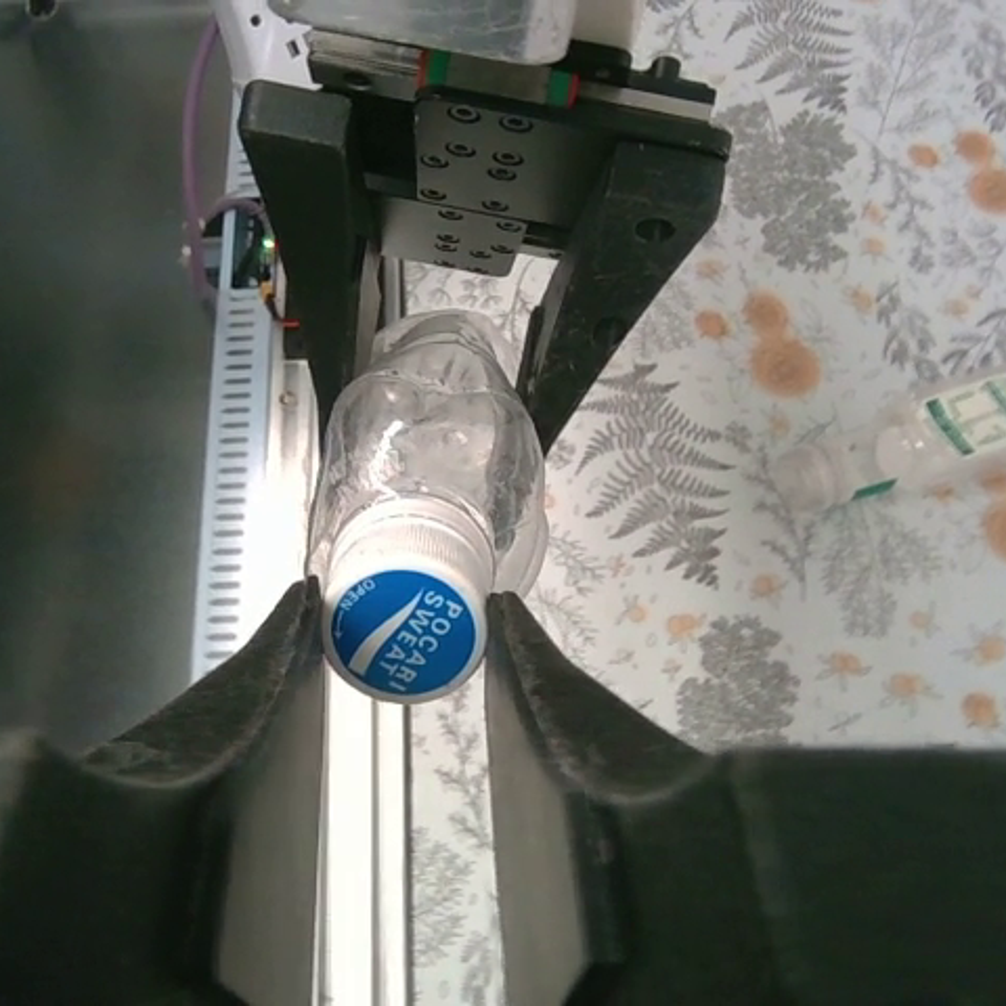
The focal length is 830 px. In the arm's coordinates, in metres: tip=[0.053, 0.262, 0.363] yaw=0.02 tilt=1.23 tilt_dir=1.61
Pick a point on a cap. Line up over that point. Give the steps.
Cap: at (409, 564)
Spot straight below the gripper: (411, 605)
Gap right in the image ≈ 0.000 m
Gap up in the image ≈ 0.003 m
Image right, in the arm's axes = (cos(yaw), sin(yaw)) = (cos(0.02), sin(0.02)) = (1.000, 0.020)
Image up, in the arm's axes = (-sin(yaw), cos(yaw)) = (-0.020, 1.000)
Move = gap right × image right + gap up × image up = 0.000 × (1.000, 0.020) + 0.003 × (-0.020, 1.000) = (0.000, 0.003) m
Goal = tip + move = (0.053, 0.262) + (0.000, 0.003) = (0.053, 0.265) m
Distance to move = √(0.000² + 0.003²) = 0.003 m
Lined up already (within 0.02 m)? 0.003 < 0.02, so yes
